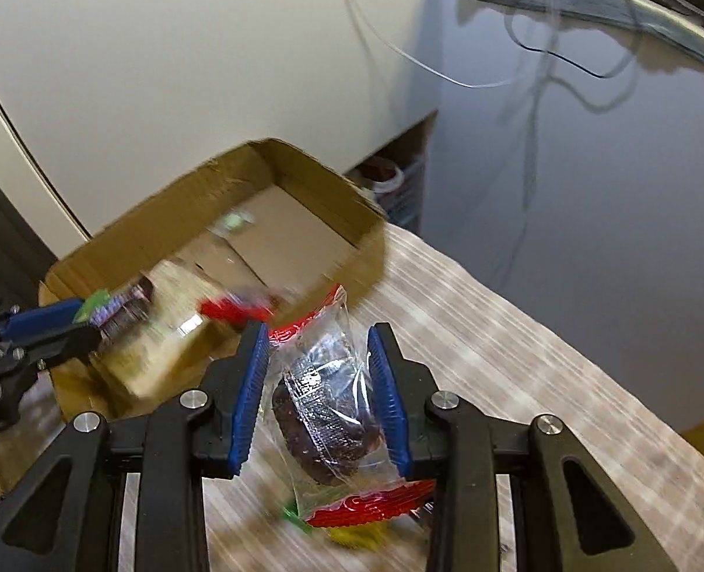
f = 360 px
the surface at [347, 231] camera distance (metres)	0.299
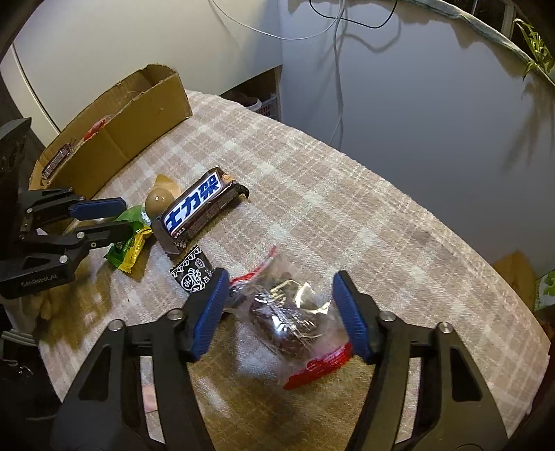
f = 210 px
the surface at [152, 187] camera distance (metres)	0.181
